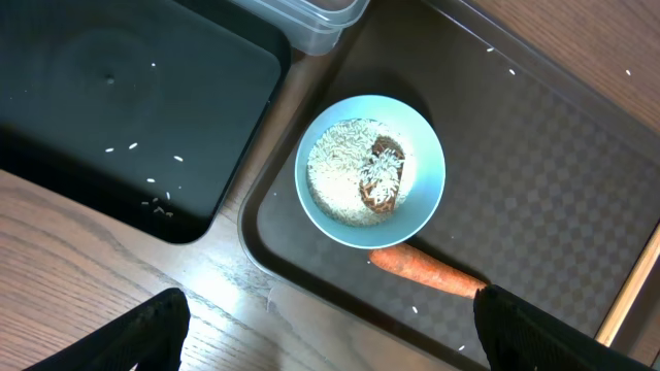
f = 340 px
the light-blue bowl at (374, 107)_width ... 12.1 centimeters
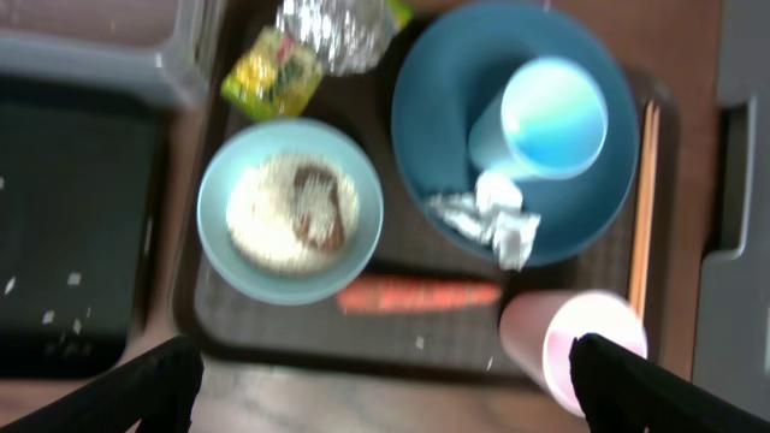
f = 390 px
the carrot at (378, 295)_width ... 2.6 centimeters
